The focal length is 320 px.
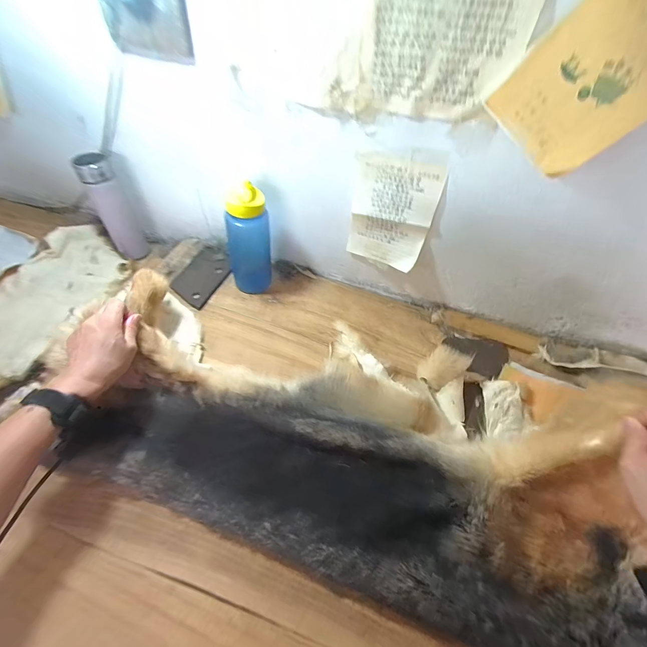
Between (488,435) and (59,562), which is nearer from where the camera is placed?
(59,562)

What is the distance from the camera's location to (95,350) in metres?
0.408

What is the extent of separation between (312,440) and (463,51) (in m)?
0.532

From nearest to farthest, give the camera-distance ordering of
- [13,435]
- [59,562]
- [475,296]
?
[13,435] < [59,562] < [475,296]

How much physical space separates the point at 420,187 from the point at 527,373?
1.265ft

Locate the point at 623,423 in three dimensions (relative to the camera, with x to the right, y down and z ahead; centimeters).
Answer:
(35.1, 11.7, 37.5)

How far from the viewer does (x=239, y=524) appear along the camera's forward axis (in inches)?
16.52

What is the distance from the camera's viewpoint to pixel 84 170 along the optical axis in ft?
2.033

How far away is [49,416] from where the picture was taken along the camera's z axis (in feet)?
1.164

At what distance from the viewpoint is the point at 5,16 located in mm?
660

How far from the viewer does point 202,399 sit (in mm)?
510

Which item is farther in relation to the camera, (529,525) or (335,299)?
(335,299)

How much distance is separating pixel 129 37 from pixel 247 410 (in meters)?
0.585

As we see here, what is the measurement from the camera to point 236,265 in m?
0.653

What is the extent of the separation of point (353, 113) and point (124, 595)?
68.8 centimetres

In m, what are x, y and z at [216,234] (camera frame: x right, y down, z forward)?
(-0.244, -0.203, 0.732)

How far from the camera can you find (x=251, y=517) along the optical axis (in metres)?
0.426

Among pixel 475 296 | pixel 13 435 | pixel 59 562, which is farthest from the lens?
pixel 475 296

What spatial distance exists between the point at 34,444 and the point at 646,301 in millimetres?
906

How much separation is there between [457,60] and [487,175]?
0.505 ft

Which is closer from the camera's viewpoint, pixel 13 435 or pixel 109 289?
pixel 13 435

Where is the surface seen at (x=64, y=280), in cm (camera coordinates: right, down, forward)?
(-57.3, -9.5, 71.1)

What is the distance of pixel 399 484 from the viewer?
442mm
